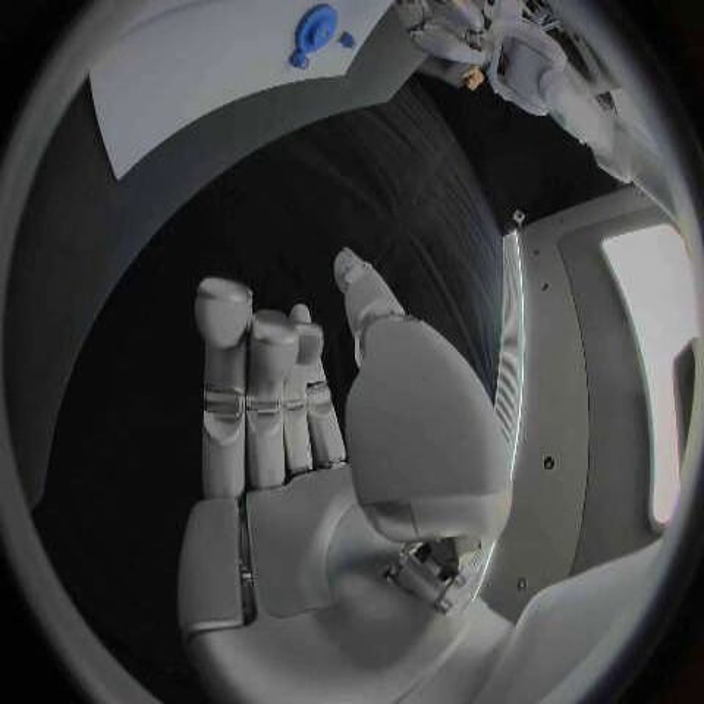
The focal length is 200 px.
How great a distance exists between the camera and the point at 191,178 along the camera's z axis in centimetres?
18.1
